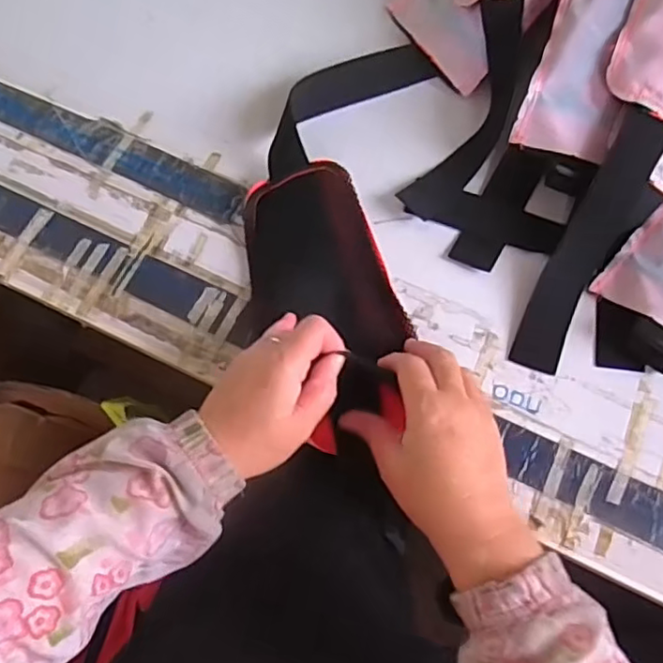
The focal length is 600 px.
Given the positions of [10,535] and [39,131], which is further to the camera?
[39,131]

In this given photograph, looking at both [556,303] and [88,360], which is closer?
[556,303]

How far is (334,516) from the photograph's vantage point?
488mm

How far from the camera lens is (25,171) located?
22.02 inches

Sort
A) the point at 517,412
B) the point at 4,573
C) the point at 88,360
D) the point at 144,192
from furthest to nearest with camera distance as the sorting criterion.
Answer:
1. the point at 88,360
2. the point at 144,192
3. the point at 517,412
4. the point at 4,573

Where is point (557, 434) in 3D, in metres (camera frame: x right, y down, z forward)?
(0.171, 0.078, 0.456)

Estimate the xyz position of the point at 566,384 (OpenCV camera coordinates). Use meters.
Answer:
(0.184, 0.042, 0.471)

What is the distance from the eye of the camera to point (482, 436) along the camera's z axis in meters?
0.389

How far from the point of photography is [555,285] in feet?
1.595

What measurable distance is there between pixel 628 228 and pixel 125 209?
1.412 ft

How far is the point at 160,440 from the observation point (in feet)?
1.169

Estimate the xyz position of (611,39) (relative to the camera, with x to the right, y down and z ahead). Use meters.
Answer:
(0.229, -0.239, 0.489)

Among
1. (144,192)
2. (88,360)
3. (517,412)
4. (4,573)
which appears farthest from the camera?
(88,360)

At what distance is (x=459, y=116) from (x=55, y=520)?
1.528 feet

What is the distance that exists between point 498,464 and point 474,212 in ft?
0.757

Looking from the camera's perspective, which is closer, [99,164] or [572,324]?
[572,324]

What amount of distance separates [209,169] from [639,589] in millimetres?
480

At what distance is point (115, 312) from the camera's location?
0.506 meters

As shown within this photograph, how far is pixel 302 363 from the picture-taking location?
0.388 meters

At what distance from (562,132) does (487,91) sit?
0.104 metres

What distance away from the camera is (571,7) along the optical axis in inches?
19.86

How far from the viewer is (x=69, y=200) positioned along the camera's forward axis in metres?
0.545

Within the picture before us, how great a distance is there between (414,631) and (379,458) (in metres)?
0.161
